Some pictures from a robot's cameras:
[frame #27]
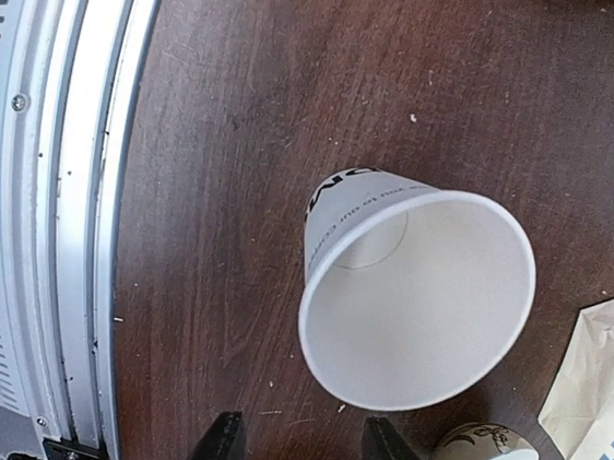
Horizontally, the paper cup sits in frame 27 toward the right.
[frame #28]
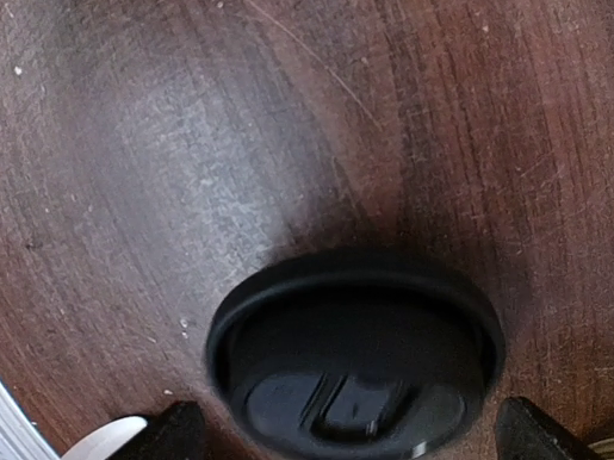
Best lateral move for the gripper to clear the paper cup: right.
